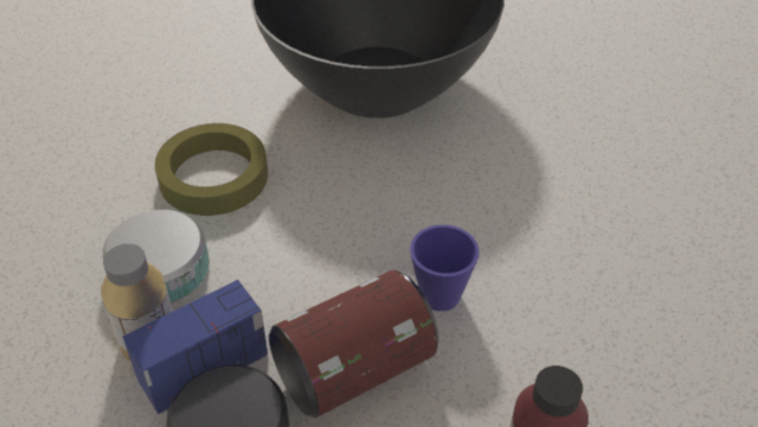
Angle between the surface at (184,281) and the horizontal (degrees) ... 89 degrees
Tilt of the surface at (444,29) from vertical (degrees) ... 37 degrees
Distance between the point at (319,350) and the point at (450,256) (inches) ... 6.5 in
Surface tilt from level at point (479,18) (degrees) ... 62 degrees
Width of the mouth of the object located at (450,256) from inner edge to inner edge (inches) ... 1.9 in
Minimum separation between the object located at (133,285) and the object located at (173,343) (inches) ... 0.3 in
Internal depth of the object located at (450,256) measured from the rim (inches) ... 2.1 in
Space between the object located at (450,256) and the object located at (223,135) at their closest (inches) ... 7.0 in
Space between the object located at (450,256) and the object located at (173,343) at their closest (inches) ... 4.9 in
